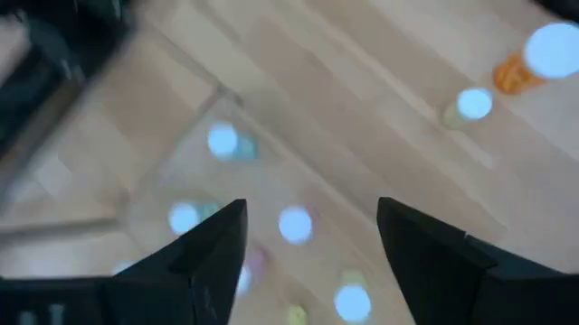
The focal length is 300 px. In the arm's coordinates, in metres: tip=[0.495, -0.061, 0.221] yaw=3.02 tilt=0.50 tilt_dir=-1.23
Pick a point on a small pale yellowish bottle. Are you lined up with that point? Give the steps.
Small pale yellowish bottle: at (471, 107)
Spot straight below the gripper: (345, 197)
Error right in the image ≈ 0.109 m
Error up in the image ≈ 0.079 m
Image right, in the arm's axes = (cos(yaw), sin(yaw)) = (cos(3.02), sin(3.02)) = (-0.993, 0.121)
Image up, in the arm's axes = (-sin(yaw), cos(yaw)) = (-0.121, -0.993)
Move = error right × image right + error up × image up = 0.109 × (-0.993, 0.121) + 0.079 × (-0.121, -0.993) = (-0.118, -0.065) m
Target = tip + move = (0.495, -0.061) + (-0.118, -0.065) = (0.377, -0.126) m
Length of the move = √((-0.118)² + (-0.065)²) = 0.135 m
Lined up (within 0.02 m)? 0.135 ≥ 0.02, so no
